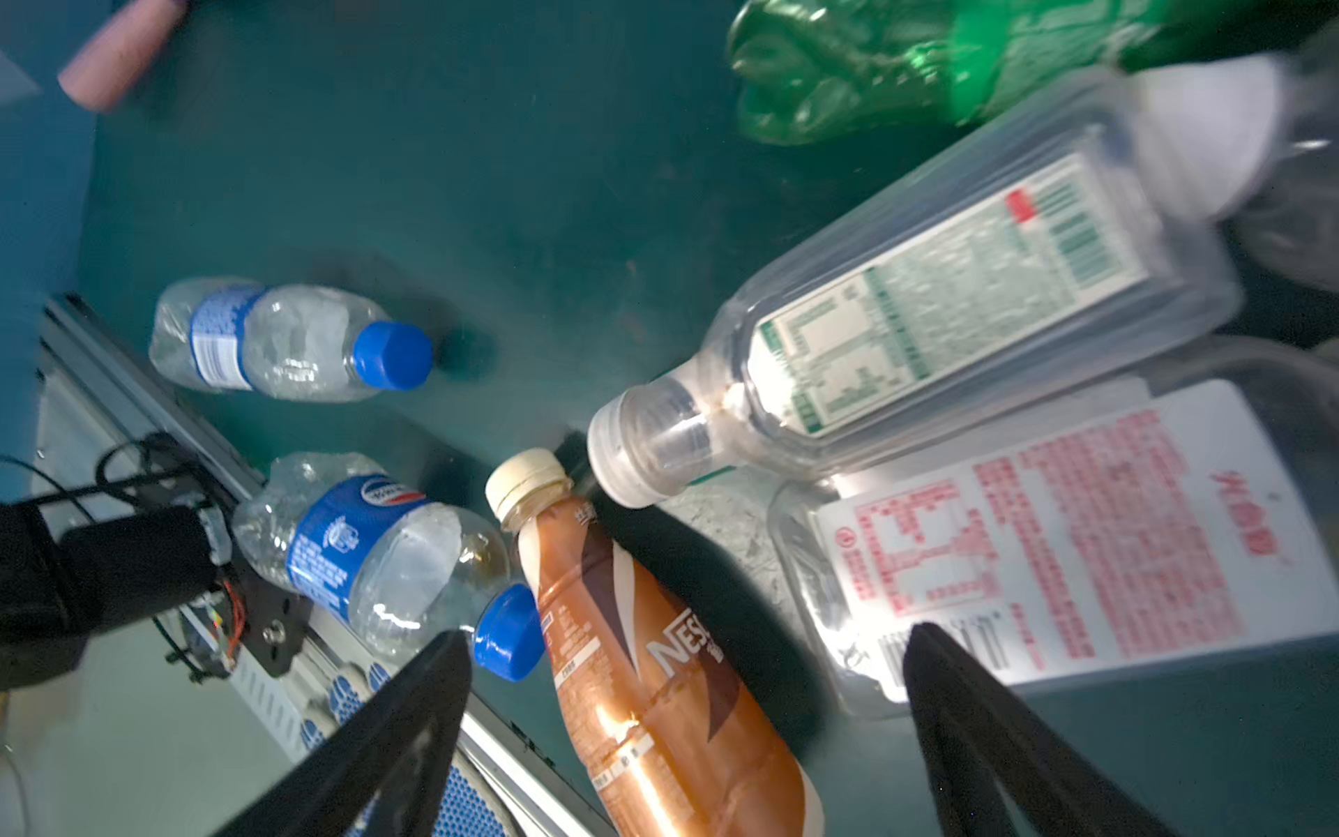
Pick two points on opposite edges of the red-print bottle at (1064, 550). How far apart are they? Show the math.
True size ≈ 6.4 cm
Opposite edges: (1049, 400), (1078, 686)
Size in the image = √((1078 - 1049)² + (686 - 400)²) = 287 px
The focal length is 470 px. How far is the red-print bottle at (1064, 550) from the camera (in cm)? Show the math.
Depth = focal length · true size / size in the image = 470 · 6.4 / 287 = 10.5 cm
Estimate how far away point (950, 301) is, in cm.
10.2
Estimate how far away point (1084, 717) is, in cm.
14.9
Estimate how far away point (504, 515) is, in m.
0.190
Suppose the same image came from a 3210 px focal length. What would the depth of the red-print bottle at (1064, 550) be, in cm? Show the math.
Depth = focal length · true size / size in the image = 3210 · 6.4 / 287 = 71.6 cm
